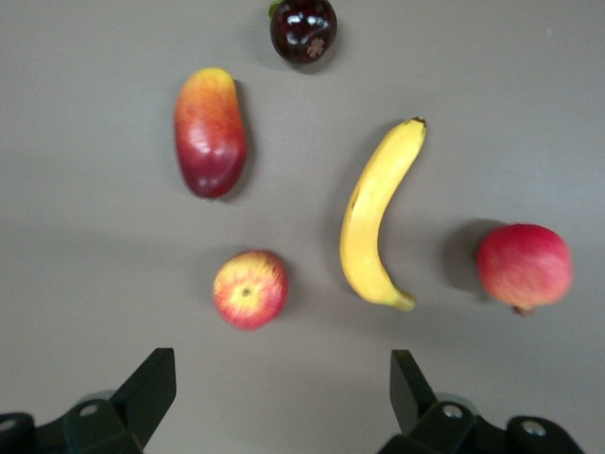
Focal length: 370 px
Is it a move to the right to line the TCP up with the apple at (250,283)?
No
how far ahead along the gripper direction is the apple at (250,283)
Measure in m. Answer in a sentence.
The along-axis distance from the fingertips to the apple at (250,283) works out to 0.174 meters.
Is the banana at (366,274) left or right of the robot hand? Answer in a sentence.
Relative to the end effector, the banana at (366,274) falls on the right.
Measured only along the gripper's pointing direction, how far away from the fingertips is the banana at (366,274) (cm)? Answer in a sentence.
The gripper's remaining advance to be level with the banana at (366,274) is 19.3 centimeters.
